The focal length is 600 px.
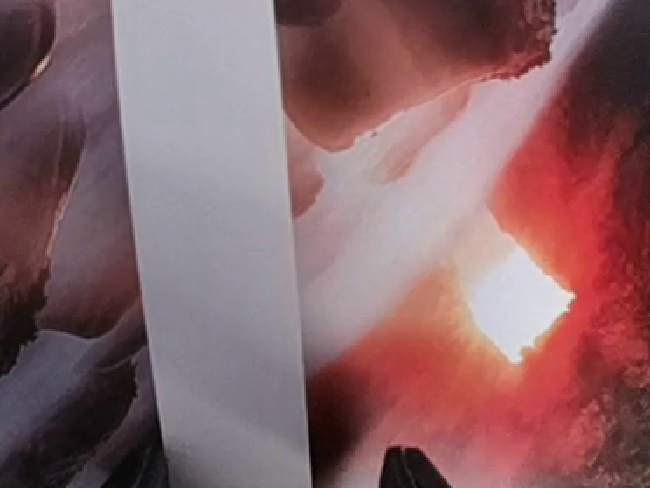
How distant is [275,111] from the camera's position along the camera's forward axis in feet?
0.337

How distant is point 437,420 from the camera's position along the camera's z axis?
0.116m

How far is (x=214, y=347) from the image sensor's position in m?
0.101

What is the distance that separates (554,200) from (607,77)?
3.5cm

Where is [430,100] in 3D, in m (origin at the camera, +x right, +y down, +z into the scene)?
(0.021, -0.028, 0.114)

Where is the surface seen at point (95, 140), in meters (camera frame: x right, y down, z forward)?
(-0.038, -0.017, 0.094)

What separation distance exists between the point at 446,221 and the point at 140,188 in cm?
5.8

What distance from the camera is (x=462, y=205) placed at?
0.116m

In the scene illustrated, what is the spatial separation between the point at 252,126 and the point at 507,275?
0.199 ft

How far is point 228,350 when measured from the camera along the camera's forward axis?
102 mm

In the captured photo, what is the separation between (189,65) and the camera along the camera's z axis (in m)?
0.097

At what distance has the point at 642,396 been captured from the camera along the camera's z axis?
0.448ft

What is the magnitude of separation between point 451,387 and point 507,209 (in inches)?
1.50

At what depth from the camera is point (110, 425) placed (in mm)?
96

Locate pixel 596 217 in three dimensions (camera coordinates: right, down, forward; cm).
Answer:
(6.3, -0.5, 12.9)

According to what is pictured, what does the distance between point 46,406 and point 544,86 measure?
119mm

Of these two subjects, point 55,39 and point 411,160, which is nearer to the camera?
point 55,39

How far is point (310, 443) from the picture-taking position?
0.353 feet

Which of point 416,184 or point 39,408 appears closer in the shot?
point 39,408

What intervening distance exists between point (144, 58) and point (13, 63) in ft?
0.076
